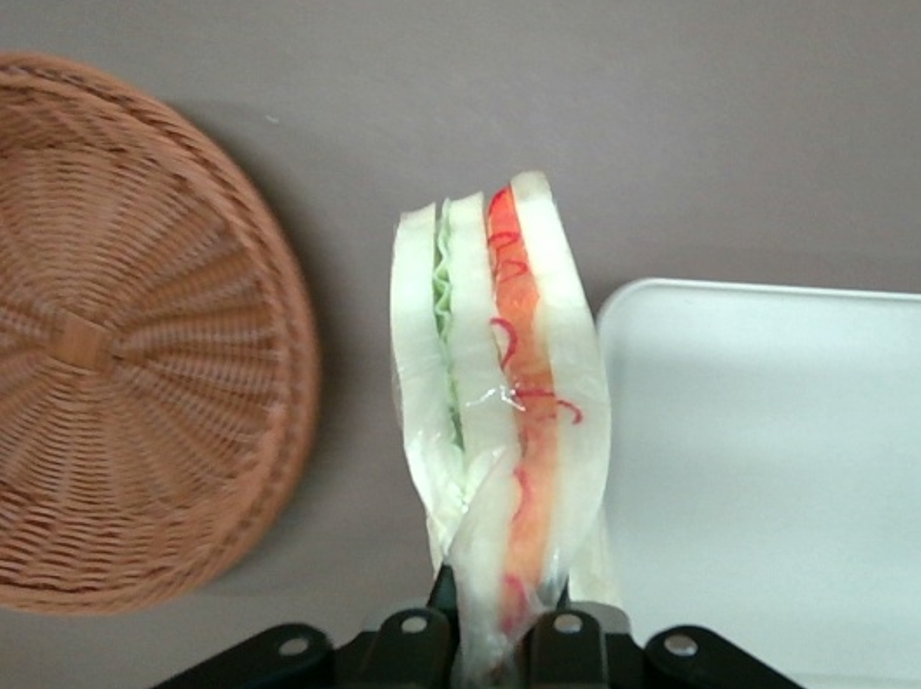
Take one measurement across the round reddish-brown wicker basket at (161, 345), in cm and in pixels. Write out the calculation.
True span: about 26.1 cm
Opposite edges: (159, 103), (159, 599)
Span in the image = 599 - 103 = 496 px
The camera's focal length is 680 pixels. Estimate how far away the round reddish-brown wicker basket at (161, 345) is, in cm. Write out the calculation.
Distance = focal length * true span / span in the image = 680 * 26.1 / 496 = 35.8 cm
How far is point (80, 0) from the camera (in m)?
0.364
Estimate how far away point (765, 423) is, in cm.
39.7
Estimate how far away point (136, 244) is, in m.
0.370
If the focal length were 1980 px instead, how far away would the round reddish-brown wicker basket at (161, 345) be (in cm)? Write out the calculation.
Distance = focal length * true span / span in the image = 1980 * 26.1 / 496 = 104.2 cm
